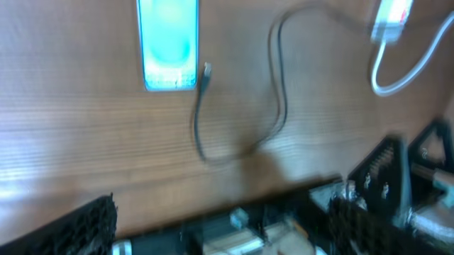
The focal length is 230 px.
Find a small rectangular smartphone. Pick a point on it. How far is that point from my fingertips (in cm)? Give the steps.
Where the fingertips would meet: at (225, 209), depth ≈ 9.5 cm
Small rectangular smartphone: at (167, 17), depth ≈ 28.2 cm
Ahead = object depth - fingertip depth = 28.2 - 9.5 = 18.7 cm
Right of the fingertips ≈ -7.3 cm
Down from the fingertips ≈ -17.1 cm
Total distance = √(ahead² + right² + down²) = √(18.7² + (-7.3)² + (-17.1)²) = 26.4 cm
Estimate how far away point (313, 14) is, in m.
0.369
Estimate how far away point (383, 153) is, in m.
0.268
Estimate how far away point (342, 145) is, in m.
0.524
